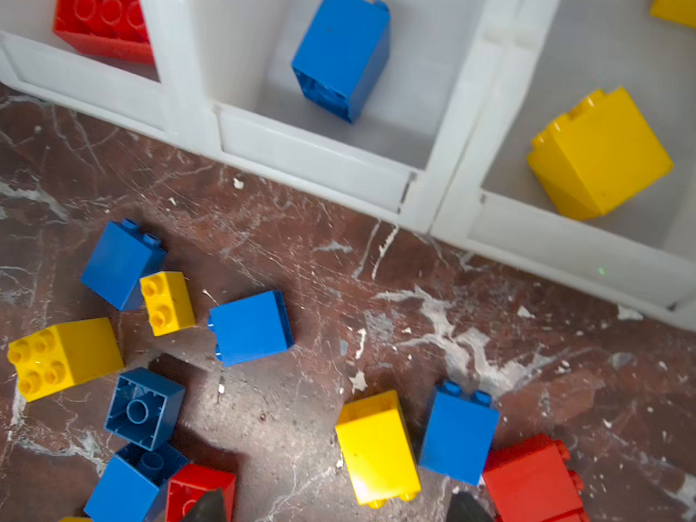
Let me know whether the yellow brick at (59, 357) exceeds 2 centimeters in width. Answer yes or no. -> Yes.
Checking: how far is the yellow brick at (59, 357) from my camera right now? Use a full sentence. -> The distance between the lens and the yellow brick at (59, 357) is 19.4 centimeters.
